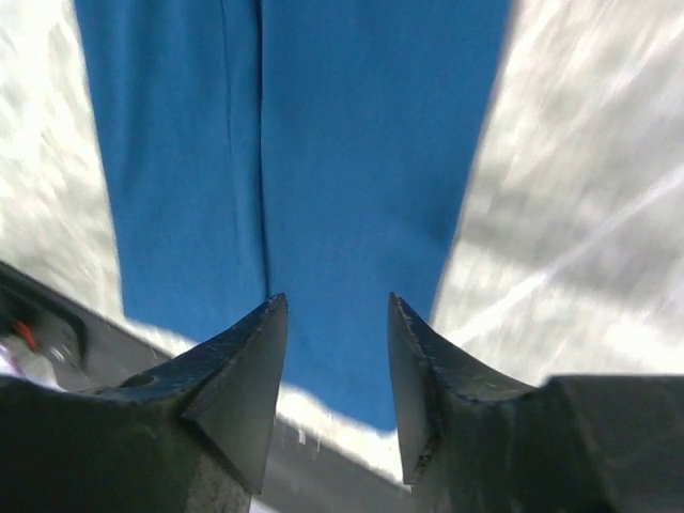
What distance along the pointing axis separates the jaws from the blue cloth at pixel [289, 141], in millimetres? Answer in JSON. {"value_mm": 85}
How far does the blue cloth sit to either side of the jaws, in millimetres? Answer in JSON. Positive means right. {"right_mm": -24}
